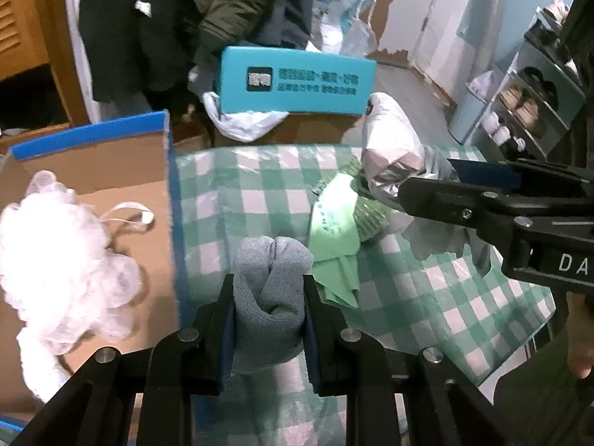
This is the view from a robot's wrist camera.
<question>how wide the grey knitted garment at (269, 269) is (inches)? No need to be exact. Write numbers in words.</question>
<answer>one inch</answer>
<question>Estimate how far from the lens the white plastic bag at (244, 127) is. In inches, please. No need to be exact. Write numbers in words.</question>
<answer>twenty-one inches</answer>
